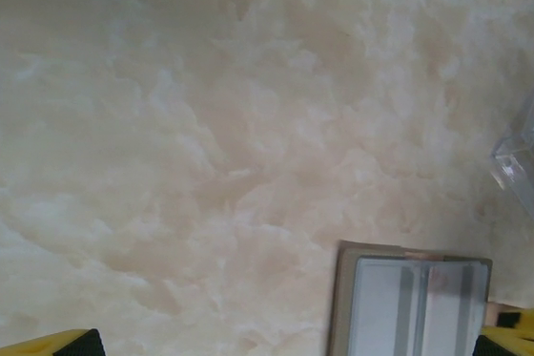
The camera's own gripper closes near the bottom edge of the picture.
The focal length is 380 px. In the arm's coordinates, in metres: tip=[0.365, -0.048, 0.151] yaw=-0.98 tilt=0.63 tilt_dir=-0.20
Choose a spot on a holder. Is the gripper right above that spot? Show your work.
Holder: pixel (340, 316)
Going straight down, the gripper lands at: (176, 267)
Offset right in the image ≈ 0.110 m
Offset up in the image ≈ -0.040 m
Image right, in the arm's axes = (cos(yaw), sin(yaw)) = (cos(-0.98), sin(-0.98)) = (0.557, -0.830)
Image up, in the arm's axes = (-sin(yaw), cos(yaw)) = (0.830, 0.557)
Move = offset right * image right + offset up * image up = 0.110 * (0.557, -0.830) + (-0.040) * (0.830, 0.557) = (0.028, -0.114) m
Goal = tip + move = (0.365, -0.048) + (0.028, -0.114) = (0.393, -0.162) m
Length of the move = sqrt(0.028^2 + (-0.114)^2) = 0.117 m
Lined up (within 0.02 m)? 0.117 >= 0.02, so no
